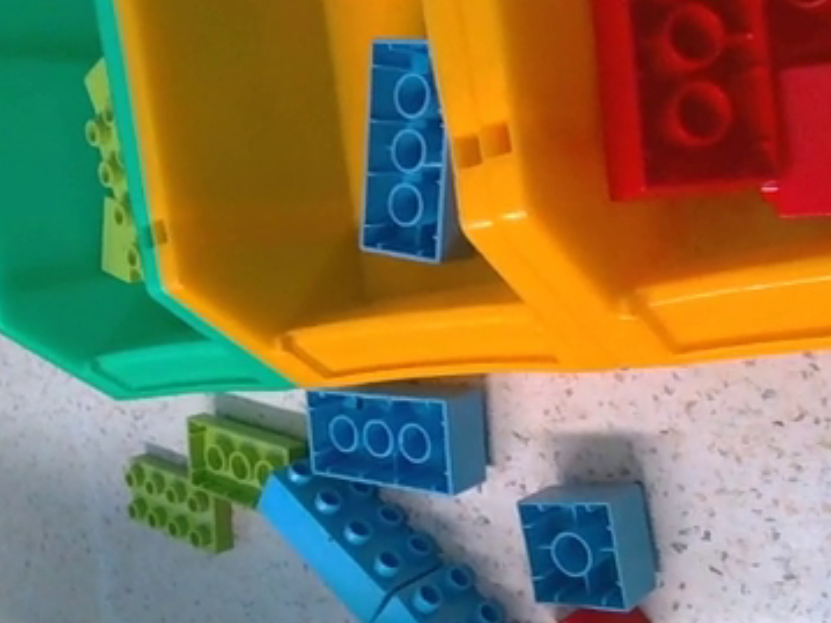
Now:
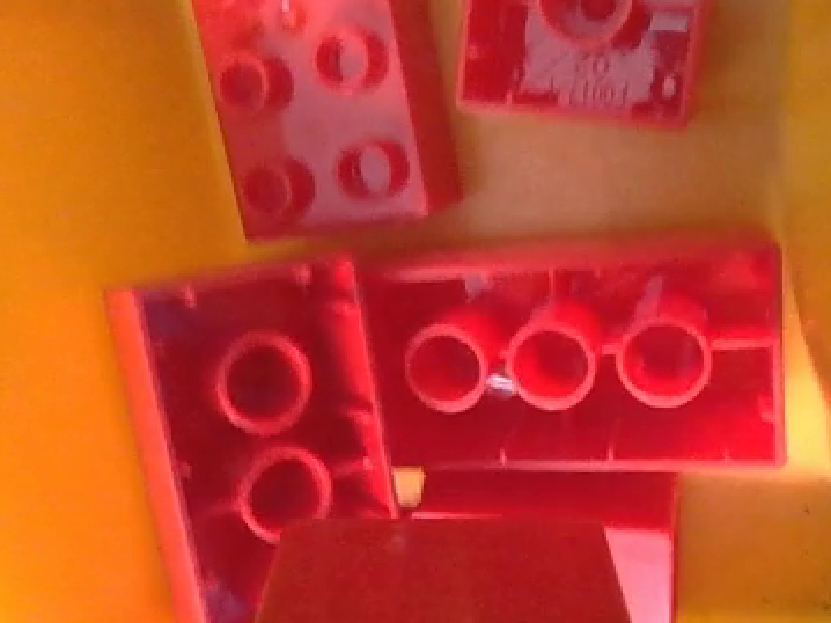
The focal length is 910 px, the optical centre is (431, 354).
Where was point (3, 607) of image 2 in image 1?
[522, 64]
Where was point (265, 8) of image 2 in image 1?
out of view
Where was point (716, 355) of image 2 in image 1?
out of view
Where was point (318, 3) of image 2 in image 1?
out of view
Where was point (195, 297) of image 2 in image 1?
out of view
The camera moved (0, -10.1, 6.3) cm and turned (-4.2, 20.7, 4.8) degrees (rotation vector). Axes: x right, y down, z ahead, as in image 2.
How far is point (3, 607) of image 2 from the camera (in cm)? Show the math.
In image 1: (522, 64)
Lens distortion: small
Without the rotation = (522, 64) rotated by (4.2, -20.7, -4.8) degrees = (156, -17)
Disparity in y = -17 - 607 = -624 px
Pixels from centre = -17 - 354 = -371 px
Depth = (focal length × move down - pixels from centre × move ahead) / disparity = (910 × (-10.1) - (-371) × 6.3) / (-624) = (-9191 - (-2337.3)) / (-624) = -6853.7 / (-624) = 11.0 cm
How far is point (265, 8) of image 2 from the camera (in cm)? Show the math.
In image 1: out of view, so can't triangulate
Depth ≈ 13.2 cm
